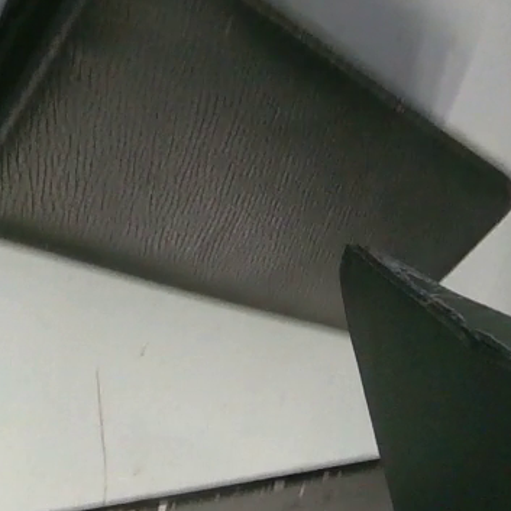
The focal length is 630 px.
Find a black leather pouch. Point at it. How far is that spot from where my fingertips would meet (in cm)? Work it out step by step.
Where the fingertips would meet: pixel (159, 263), depth: about 14.9 cm
Black leather pouch: pixel (172, 146), depth: about 18.9 cm
Forward = object depth - fingertip depth = 18.9 - 14.9 = 4.0 cm
Right of the fingertips: about 0.4 cm
Down from the fingertips: about -3.0 cm
Straight-line distance = sqrt(forward^2 + right^2 + down^2) = sqrt(4.0^2 + 0.4^2 + (-3.0)^2) = 5.0 cm
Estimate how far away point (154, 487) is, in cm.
29.6
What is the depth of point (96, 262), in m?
0.21
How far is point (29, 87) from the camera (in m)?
0.16
